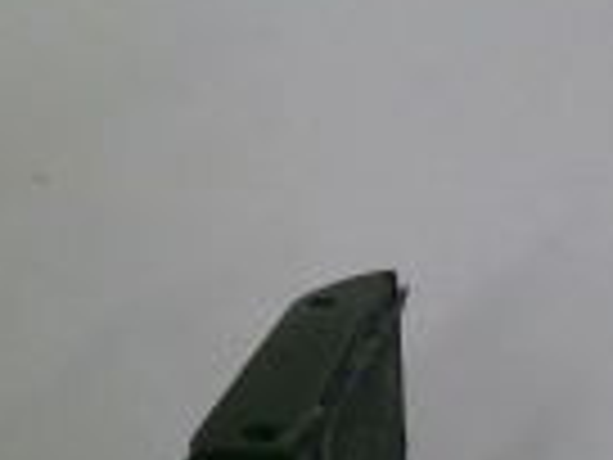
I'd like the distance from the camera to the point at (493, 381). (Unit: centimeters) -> 16.2
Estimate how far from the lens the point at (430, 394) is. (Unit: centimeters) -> 16.0
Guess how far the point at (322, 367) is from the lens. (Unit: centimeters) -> 8.6
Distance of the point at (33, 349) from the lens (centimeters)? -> 16.2
